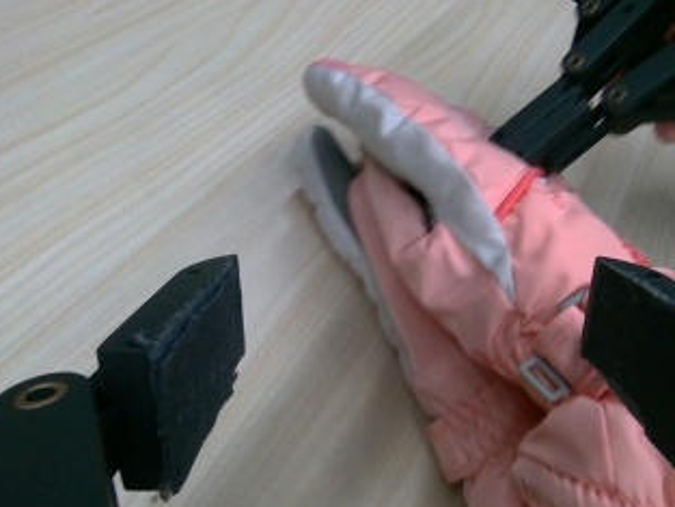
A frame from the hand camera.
> How far is the spot at (322, 413) from where the picture was taken?
A: 18.4 cm B: 39.0 cm C: 82.8 cm
A
> Tell me if the spot at (516, 26) is nearer to the camera than 20 cm.
A: Yes B: No
B
> distance from camera to the spot at (367, 393)?
A: 19.1 cm B: 8.8 cm
A
